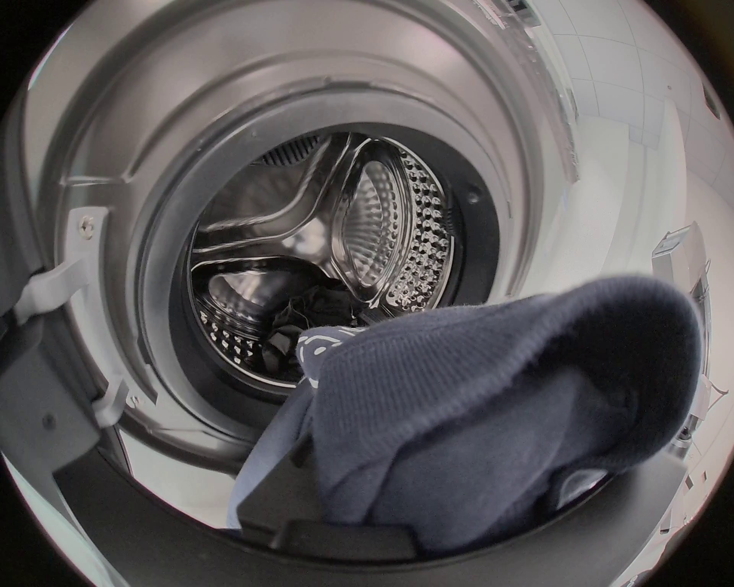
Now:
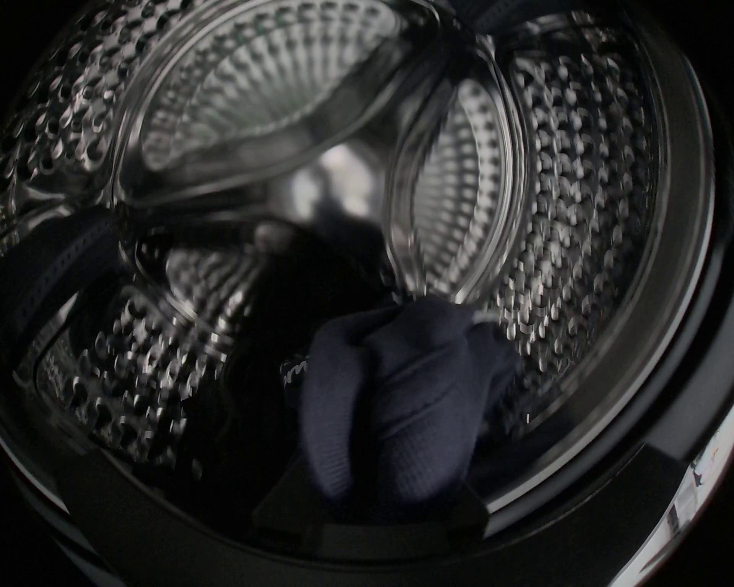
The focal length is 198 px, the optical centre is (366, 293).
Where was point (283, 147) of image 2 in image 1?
[280, 223]
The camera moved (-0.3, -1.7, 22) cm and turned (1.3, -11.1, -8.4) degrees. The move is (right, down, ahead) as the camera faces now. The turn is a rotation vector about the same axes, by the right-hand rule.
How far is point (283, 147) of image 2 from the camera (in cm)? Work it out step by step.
Match in image 1: (280, 223)
Lens distortion: too large to triangulate
Depth ≈ 12.5 cm
